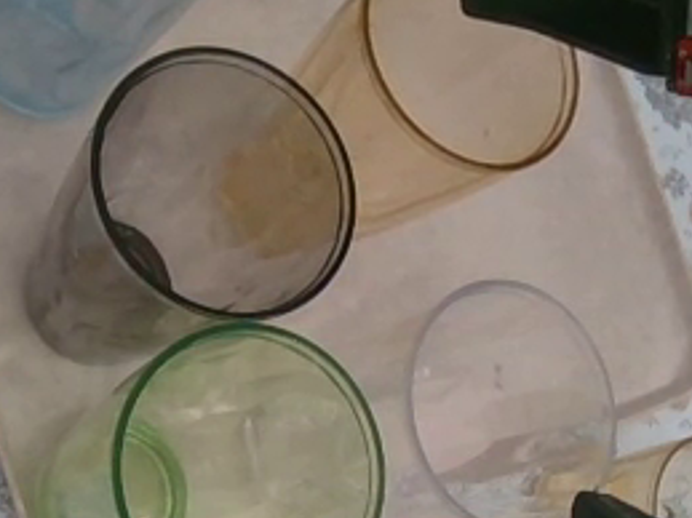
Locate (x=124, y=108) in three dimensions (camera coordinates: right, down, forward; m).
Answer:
(-0.065, -0.044, 0.307)

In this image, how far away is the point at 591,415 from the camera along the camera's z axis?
35.8cm

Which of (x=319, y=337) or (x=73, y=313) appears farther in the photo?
(x=319, y=337)

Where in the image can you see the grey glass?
[204,204]

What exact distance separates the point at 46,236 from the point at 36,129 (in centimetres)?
8.5

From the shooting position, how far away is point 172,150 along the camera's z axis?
36.9 centimetres

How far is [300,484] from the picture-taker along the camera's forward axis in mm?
335

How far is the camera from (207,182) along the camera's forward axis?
38.4 cm

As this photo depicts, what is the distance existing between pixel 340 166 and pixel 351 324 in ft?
0.535

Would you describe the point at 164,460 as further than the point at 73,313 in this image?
Yes

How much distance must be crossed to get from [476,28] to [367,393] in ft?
0.449

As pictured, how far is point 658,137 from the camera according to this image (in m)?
0.619

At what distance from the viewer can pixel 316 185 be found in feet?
1.104

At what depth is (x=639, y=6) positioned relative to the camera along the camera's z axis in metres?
0.333

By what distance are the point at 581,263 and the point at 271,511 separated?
27.0cm

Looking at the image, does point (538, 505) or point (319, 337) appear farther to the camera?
point (319, 337)

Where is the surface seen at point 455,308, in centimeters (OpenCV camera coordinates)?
(3.4, 1.6, 33.4)

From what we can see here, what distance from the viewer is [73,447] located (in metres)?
0.325
